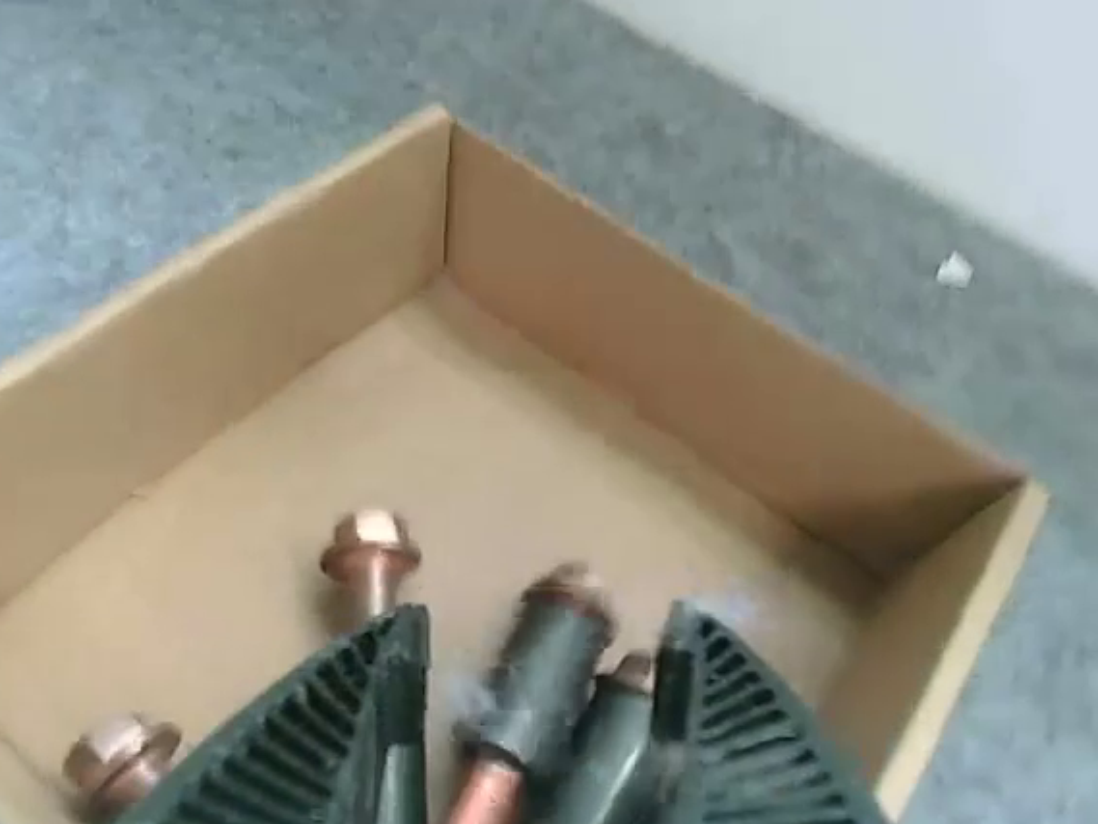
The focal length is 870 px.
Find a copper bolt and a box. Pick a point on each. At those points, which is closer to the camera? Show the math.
Copper bolt: pixel (118, 761), depth: about 14.1 cm
Box: pixel (427, 336), depth: about 22.6 cm
Depths: 14.1 < 22.6
Closer to the camera: copper bolt
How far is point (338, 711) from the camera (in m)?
0.097
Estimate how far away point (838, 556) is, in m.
0.206
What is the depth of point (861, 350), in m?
0.247
